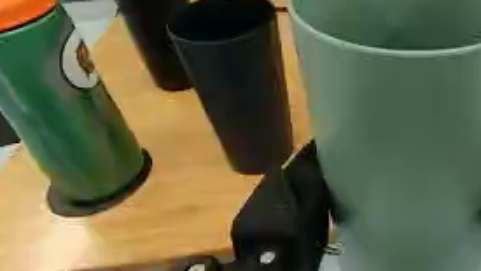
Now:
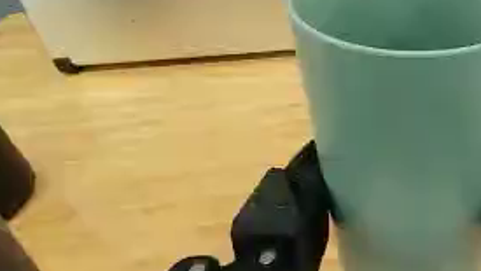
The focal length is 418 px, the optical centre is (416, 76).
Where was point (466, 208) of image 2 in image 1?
moved
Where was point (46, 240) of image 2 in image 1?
hidden
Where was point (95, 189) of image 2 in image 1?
hidden
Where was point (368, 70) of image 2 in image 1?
moved
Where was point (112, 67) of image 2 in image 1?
hidden
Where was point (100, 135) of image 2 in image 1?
hidden
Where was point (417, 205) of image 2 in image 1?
moved
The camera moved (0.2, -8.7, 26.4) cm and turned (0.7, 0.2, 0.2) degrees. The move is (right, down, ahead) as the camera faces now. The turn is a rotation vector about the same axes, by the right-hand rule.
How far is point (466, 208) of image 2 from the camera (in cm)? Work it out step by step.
Match in image 1: it moved, so can't triangulate
Estimated depth ≈ 14.2 cm
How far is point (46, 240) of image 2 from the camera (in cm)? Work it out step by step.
Match in image 1: hidden, so can't triangulate
Estimated depth ≈ 27.3 cm
